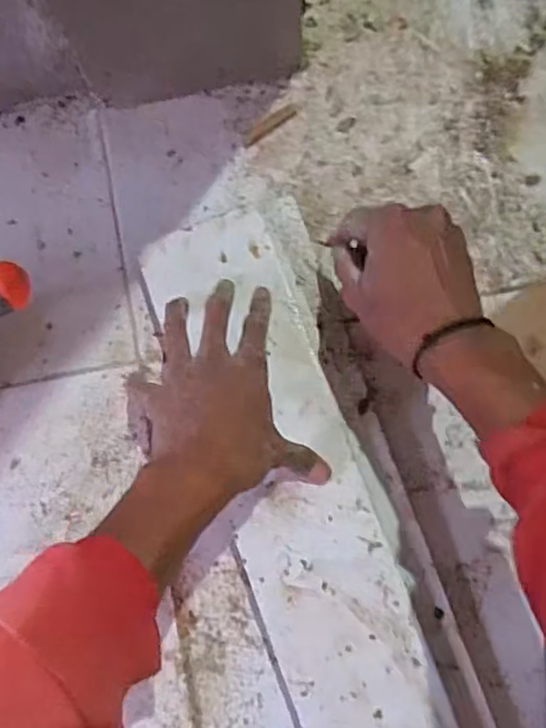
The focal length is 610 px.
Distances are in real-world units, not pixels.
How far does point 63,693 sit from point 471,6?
2.027 ft

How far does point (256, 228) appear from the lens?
0.509 meters

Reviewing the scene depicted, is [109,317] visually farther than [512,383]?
Yes

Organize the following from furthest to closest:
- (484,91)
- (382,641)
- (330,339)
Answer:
(484,91) → (330,339) → (382,641)

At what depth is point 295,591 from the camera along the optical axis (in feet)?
1.468

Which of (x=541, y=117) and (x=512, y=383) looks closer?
(x=512, y=383)

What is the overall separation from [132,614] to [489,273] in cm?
39.0

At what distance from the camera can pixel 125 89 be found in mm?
537

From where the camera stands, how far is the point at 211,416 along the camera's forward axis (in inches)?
14.98

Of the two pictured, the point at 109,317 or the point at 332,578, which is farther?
the point at 109,317

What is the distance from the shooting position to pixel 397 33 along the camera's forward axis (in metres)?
0.569

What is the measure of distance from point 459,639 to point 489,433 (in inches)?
8.12

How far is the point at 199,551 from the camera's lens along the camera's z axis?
477mm

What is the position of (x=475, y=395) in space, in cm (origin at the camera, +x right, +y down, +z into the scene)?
(11.0, 1.8, 33.8)

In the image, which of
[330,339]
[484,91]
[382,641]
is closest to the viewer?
[382,641]

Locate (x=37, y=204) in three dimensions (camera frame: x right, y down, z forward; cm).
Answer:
(-20.9, -14.1, 54.9)

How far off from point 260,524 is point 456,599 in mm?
159

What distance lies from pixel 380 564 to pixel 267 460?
0.134 metres

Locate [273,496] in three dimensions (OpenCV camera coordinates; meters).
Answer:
(0.001, 0.101, 0.462)

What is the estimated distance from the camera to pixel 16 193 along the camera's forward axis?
55.3 cm

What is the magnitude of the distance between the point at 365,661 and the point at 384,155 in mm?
412

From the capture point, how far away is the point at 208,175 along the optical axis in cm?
54.7

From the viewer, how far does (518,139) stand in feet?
1.781
